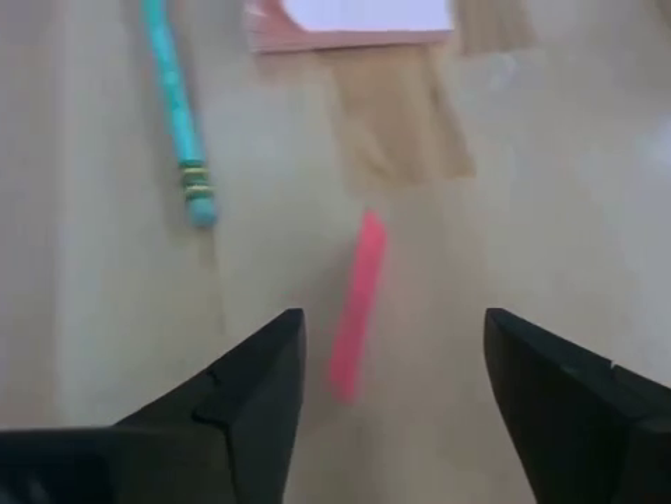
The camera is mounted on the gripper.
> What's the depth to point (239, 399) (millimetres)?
About 64 millimetres.
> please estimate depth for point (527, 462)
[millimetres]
About 85 millimetres.
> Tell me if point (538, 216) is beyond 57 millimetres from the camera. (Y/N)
Y.
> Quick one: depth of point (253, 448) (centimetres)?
About 6.6 centimetres.
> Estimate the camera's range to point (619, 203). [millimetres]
About 142 millimetres.
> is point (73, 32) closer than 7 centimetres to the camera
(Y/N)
N.
